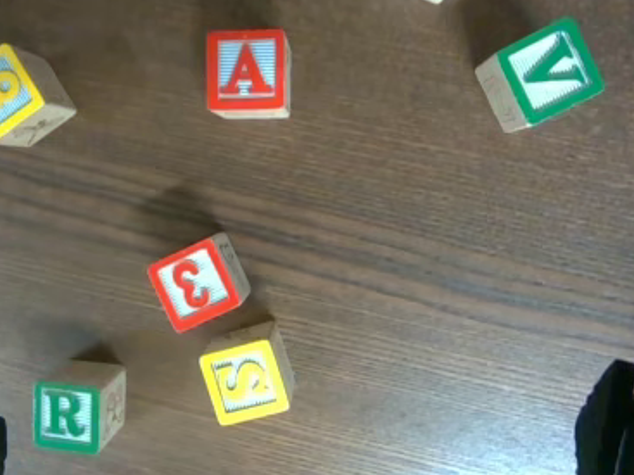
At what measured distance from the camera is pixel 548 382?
254mm

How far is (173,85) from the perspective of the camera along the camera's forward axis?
0.799ft

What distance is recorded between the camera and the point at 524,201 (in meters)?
0.246

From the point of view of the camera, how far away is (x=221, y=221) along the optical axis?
25.0 centimetres

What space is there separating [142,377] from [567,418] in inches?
7.52

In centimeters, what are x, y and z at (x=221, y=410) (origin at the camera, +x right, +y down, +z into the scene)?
(-3.9, 7.1, 22.8)

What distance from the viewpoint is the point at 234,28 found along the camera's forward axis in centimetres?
24.0

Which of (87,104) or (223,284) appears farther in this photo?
(87,104)

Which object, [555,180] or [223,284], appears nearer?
[223,284]

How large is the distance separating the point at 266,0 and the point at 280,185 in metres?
0.080

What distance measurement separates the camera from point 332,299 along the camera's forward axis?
0.252m

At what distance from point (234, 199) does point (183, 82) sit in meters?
0.057

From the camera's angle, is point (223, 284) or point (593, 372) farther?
point (593, 372)

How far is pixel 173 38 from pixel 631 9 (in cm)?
19.0

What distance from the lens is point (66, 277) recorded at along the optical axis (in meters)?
0.254

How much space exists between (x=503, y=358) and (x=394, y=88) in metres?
0.126

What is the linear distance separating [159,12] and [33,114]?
0.234ft

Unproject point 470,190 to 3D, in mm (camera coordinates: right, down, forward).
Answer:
(64, -20, 246)

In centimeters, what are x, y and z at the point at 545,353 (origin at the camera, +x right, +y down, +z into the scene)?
(9.7, 5.0, 25.3)

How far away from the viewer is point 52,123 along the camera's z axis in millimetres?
237

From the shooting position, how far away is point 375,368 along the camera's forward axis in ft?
0.838
